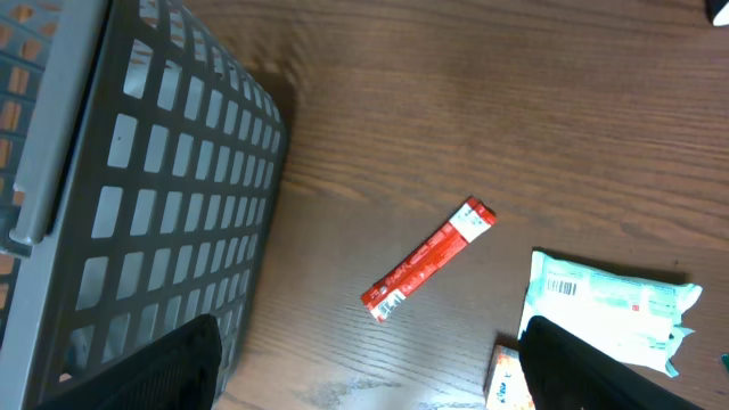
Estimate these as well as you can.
Quick check: fingertips to the barcode at (385,306), along the approach axis, how far? Report lengths in inches. Round it. Answer: 9 inches
can u tell if the barcode at (385,306) is left or right of gripper Answer: Right
How far to go forward till I'm level with the red stick packet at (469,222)? Report lengths in inches. Round it. Answer: 10 inches
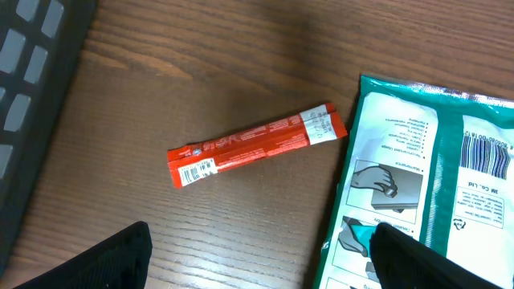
Quick check: fingertips to the red stick packet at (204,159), along the approach axis, how far? Report lengths in inches. Round it. Answer: 5 inches
can u tell if the red stick packet is left or right of gripper Answer: Left
How far to go forward till I'm level with the barcode at (484,156)? Report lengths in inches. Round it. Answer: 4 inches
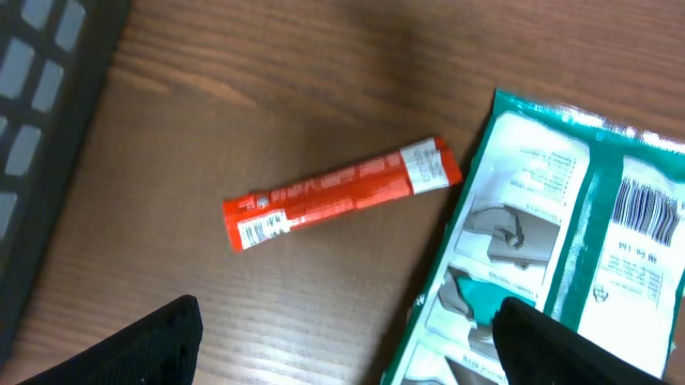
Quick check: fingertips to the red stick packet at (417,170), along the approach axis, how far? Report lengths in inches. Round it. Answer: 6 inches
can u tell if the barcode at (645,209) is left or right of gripper Answer: Right
How far to go forward till I'm level with the barcode at (645,209)? Report lengths in inches. Round it. Answer: 4 inches
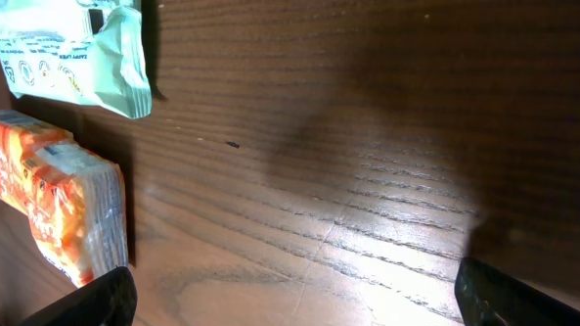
Quick check: fingertips to the pale green plastic packet, along the approach axis, how far? Report lengths in inches. Round it. Answer: 3 inches
can u tell if the pale green plastic packet is left or right of gripper Answer: Left
